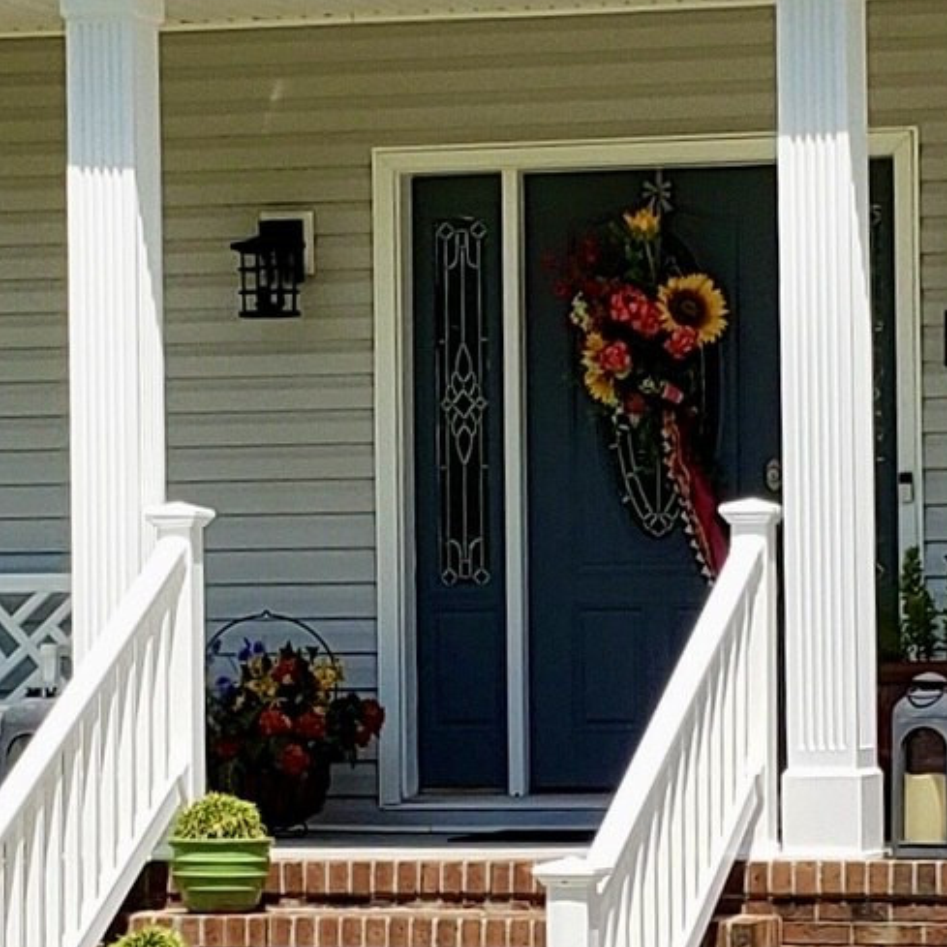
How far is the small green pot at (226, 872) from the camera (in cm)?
1009.4
